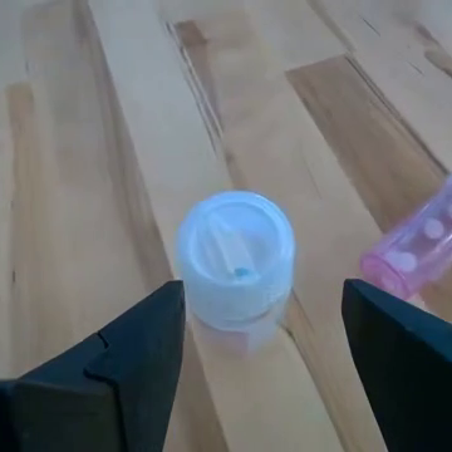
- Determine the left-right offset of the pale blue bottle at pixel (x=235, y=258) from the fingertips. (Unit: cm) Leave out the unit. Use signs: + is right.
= -1
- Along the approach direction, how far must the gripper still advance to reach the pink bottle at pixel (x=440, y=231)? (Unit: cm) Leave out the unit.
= 5
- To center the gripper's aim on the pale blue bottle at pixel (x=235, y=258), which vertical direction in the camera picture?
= up
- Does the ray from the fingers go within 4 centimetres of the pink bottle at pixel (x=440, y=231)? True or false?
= False
